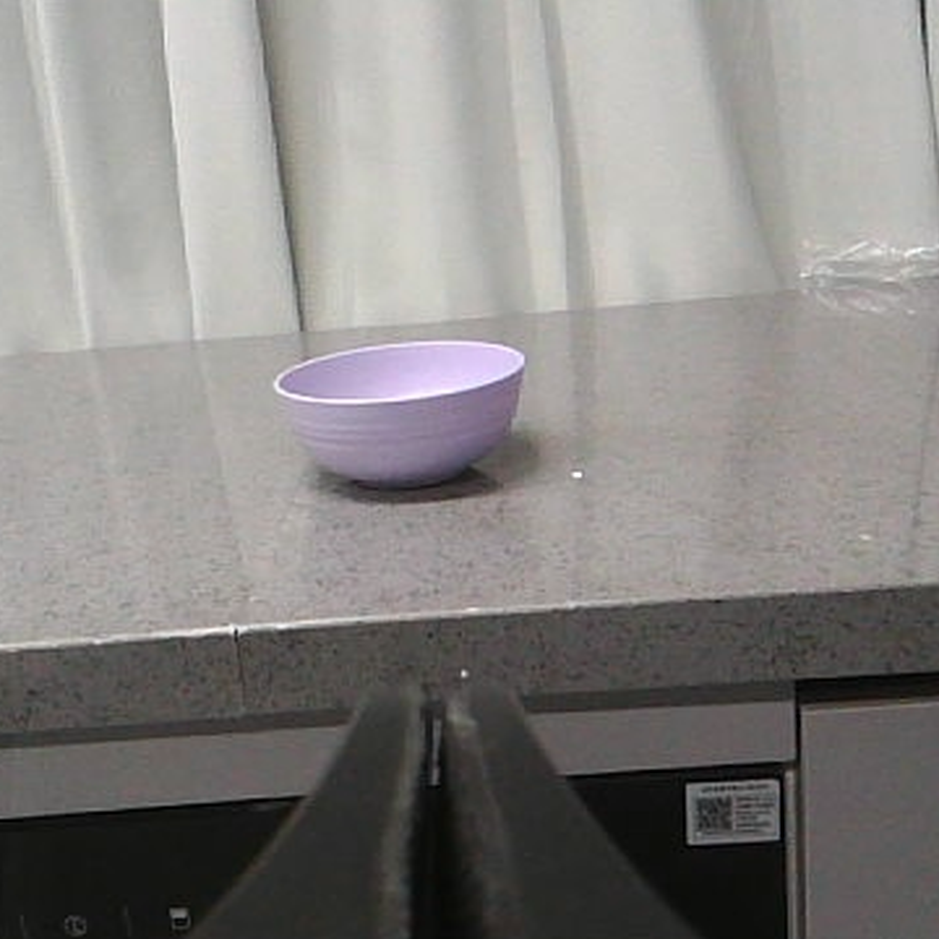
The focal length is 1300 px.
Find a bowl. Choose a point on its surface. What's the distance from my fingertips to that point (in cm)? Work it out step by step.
Where the fingertips would meet: at (439, 787), depth: about 12.0 cm
Bowl: at (392, 418), depth: about 62.5 cm
Forward = object depth - fingertip depth = 62.5 - 12.0 = 50.5 cm
Right of the fingertips: about -2.2 cm
Down from the fingertips: about -5.1 cm
Total distance = sqrt(forward^2 + right^2 + down^2) = sqrt(50.5^2 + (-2.2)^2 + (-5.1)^2) = 50.8 cm
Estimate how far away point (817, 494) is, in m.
0.609
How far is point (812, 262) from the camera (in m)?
1.120
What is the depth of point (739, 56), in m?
1.084
